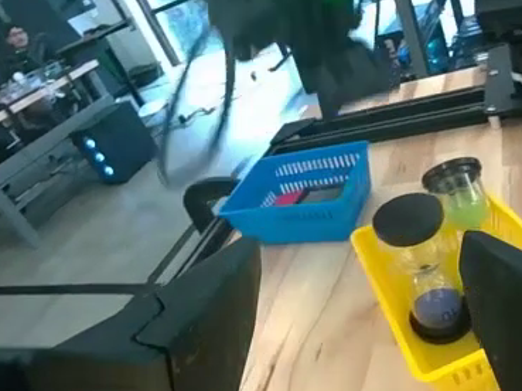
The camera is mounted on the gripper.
Which way is the yellow tray at [460, 388] from the hand, and how far along each of the hand's axes, in cm?

6.9 to the right, 15.5 down and 11.1 forward

